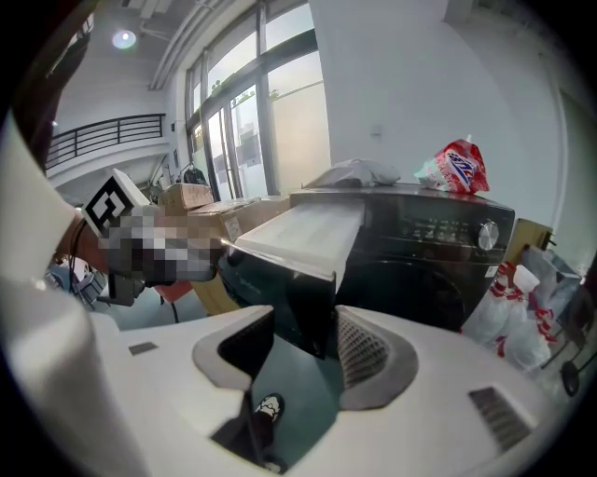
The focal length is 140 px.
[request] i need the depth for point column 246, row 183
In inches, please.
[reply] 83 inches.
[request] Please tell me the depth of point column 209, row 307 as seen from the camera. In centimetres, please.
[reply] 85 centimetres.
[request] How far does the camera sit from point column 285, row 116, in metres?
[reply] 1.40 metres.
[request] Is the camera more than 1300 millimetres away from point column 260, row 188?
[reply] Yes.
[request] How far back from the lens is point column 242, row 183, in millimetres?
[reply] 2139 millimetres.
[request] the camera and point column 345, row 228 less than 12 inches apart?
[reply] Yes.
